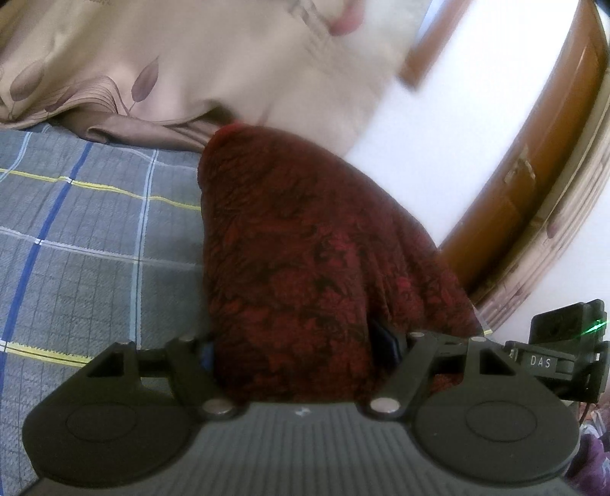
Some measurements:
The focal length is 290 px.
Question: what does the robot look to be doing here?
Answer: picking up or handling cloth

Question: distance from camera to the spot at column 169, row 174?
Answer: Approximately 33.0 centimetres.

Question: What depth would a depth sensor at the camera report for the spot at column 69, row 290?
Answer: Approximately 14.5 centimetres.

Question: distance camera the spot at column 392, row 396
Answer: Approximately 6.2 centimetres.

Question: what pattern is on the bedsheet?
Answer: checked, with blue, white and yellow lines

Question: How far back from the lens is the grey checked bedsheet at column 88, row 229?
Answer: Approximately 19.4 centimetres.

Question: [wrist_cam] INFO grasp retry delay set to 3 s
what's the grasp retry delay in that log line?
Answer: 3 s

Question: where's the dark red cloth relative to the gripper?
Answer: The dark red cloth is between the gripper's two fingers.

